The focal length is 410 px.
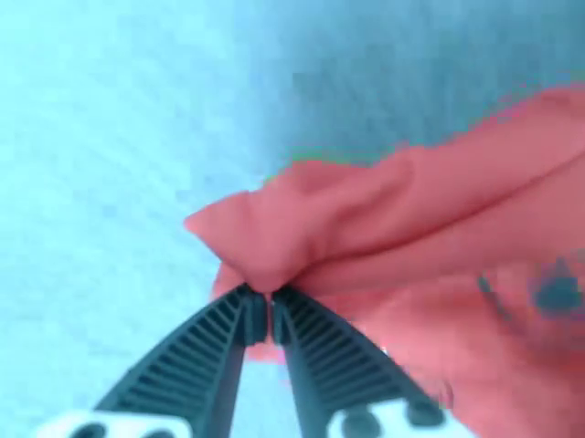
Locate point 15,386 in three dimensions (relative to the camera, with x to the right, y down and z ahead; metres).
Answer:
(-0.198, 0.120, 0.295)

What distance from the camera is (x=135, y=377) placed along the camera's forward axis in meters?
0.088

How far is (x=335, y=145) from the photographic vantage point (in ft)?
0.748

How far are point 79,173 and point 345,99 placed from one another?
172mm

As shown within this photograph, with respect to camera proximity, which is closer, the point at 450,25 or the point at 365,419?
the point at 365,419

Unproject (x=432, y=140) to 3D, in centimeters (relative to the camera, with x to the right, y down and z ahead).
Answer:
(7.5, -4.2, 21.8)

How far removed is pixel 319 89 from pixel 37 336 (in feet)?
0.824

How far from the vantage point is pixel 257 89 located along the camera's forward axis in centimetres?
23.2

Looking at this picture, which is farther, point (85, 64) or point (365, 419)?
point (85, 64)

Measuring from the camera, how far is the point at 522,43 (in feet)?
0.665

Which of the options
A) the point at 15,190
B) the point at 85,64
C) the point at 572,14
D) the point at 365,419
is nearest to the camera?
the point at 365,419

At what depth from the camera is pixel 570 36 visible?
0.198 meters

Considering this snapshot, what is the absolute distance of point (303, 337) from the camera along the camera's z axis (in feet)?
0.348

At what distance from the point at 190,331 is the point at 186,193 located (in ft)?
0.506

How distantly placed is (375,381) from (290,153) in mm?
164

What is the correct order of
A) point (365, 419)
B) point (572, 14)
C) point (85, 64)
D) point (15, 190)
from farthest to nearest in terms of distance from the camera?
point (15, 190) → point (85, 64) → point (572, 14) → point (365, 419)

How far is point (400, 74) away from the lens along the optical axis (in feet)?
0.709

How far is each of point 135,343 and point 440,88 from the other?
9.40 inches

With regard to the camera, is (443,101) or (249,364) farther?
(249,364)

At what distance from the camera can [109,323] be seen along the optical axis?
27.3 cm

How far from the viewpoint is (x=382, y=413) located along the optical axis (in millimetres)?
75

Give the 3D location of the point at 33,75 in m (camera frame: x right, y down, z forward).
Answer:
(-0.160, -0.090, 0.257)

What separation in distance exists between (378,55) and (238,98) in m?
0.080
